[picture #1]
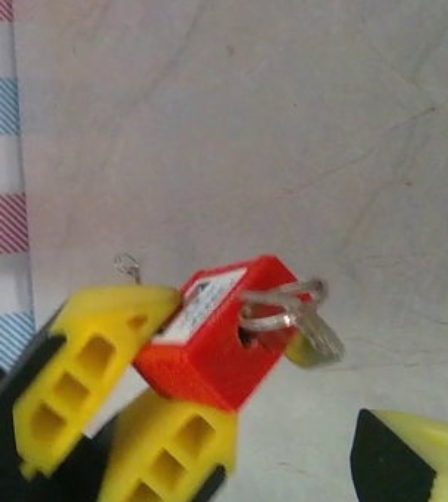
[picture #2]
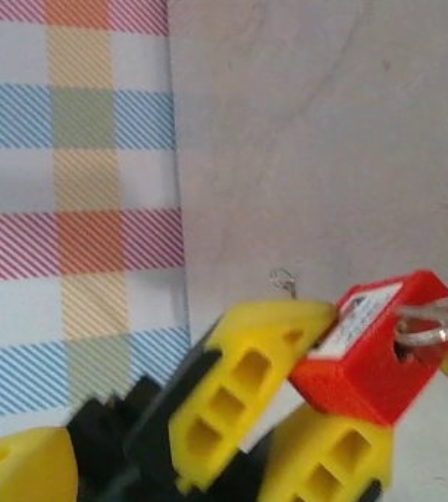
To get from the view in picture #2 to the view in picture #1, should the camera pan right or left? Right.
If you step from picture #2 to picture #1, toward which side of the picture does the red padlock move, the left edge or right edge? Left edge.
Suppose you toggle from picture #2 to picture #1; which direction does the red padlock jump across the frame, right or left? Left.
